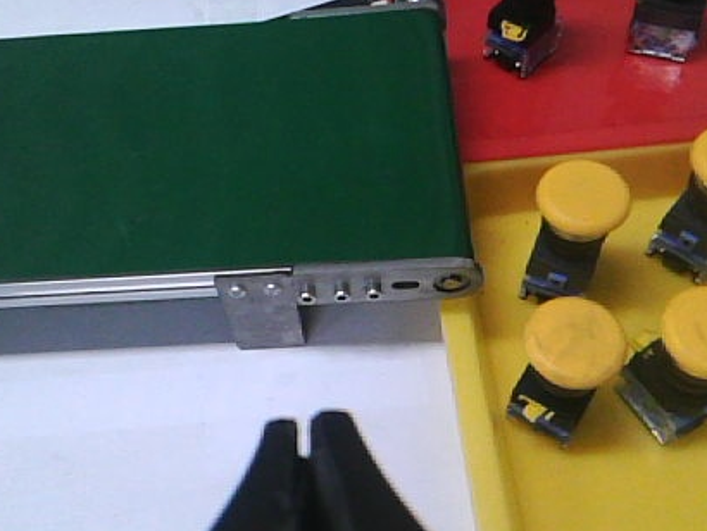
Prompt: In the actual world, the spot at (442, 142) is how far from the spot at (380, 221)?
Response: Approximately 0.052 meters.

Prompt: In the actual world, the spot at (528, 102) is how far from the spot at (30, 164)?
Response: Approximately 0.272 meters.

Prompt: In the actual world, the spot at (599, 207) is how far from the spot at (266, 316)?
Response: Approximately 0.152 meters.

Prompt: distance camera the spot at (266, 316)
Response: The depth is 0.388 meters.

Prompt: Find out if the spot at (426, 68) is farther than 0.5 meters from the camera
Yes or no?
Response: No

Prompt: How much distance separates the camera from the spot at (442, 142)?
Response: Looks like 0.390 meters.

